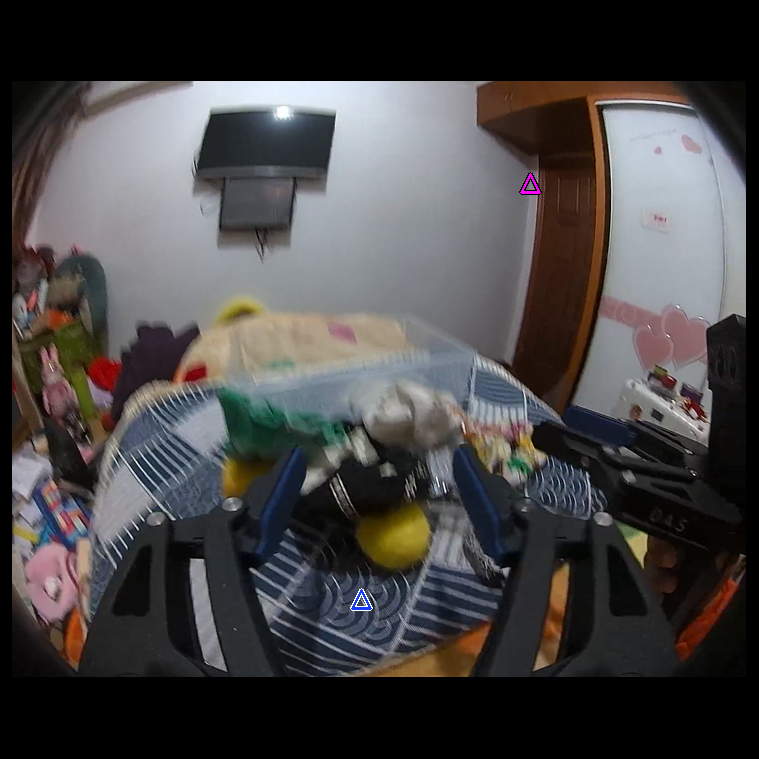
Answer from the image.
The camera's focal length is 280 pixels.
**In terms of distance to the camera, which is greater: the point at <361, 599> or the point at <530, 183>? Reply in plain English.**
In terms of distance to the camera, between the point at <361, 599> and the point at <530, 183> the larger belongs to the point at <530, 183>.

